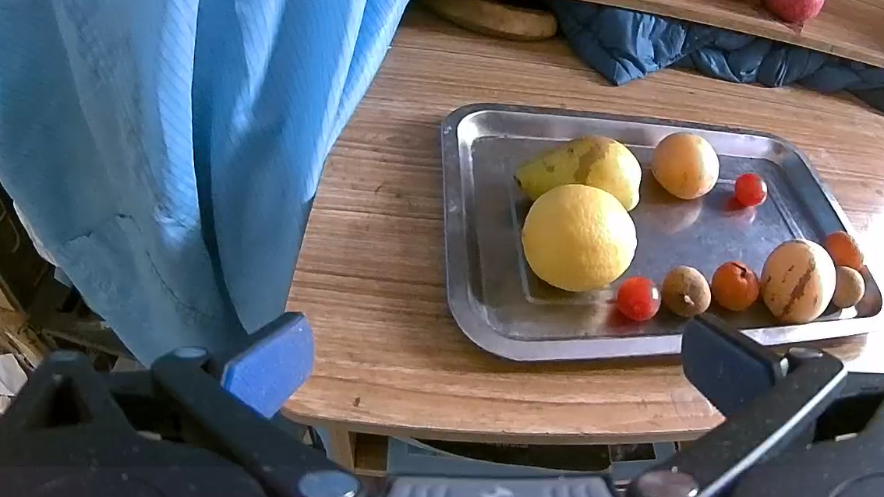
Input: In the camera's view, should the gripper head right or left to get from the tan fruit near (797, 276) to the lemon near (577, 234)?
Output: Left
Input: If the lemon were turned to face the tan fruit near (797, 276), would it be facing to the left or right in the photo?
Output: Right
